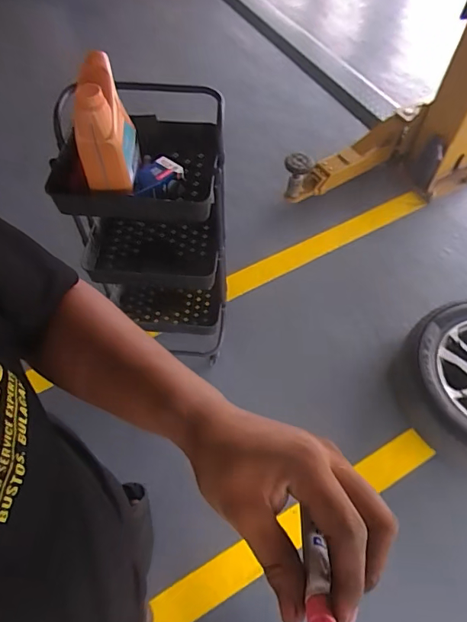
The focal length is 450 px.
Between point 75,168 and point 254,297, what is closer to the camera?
point 75,168

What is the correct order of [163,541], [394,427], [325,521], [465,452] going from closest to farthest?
[325,521] < [163,541] < [465,452] < [394,427]

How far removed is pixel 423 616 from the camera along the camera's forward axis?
5.704 feet

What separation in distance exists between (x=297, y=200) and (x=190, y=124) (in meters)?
0.833

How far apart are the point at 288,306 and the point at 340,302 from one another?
19.9cm

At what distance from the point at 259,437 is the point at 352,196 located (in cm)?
178.7

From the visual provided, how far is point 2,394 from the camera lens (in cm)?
27.8

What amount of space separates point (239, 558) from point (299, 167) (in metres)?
1.383

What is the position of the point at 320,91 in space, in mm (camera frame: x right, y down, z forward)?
(451, -1136, 2324)

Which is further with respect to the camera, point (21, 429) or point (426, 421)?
point (426, 421)

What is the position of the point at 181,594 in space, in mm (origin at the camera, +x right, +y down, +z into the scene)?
(-141, 763, 1212)

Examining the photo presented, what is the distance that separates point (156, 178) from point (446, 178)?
4.919 ft

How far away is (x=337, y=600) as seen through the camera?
224 millimetres

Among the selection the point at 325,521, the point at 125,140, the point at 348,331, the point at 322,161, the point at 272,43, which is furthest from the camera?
the point at 272,43

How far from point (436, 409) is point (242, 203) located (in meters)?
1.130

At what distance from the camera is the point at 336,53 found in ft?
8.329

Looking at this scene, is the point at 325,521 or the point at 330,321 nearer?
the point at 325,521

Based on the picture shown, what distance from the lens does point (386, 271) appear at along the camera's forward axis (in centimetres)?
175.5

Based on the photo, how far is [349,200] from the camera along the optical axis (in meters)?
1.896

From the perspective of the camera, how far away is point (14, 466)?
0.274 metres

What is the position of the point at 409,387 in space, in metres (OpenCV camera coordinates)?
(0.570, 0.248, 1.459)

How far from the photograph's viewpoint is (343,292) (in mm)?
1745

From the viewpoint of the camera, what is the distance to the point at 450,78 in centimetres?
166.8
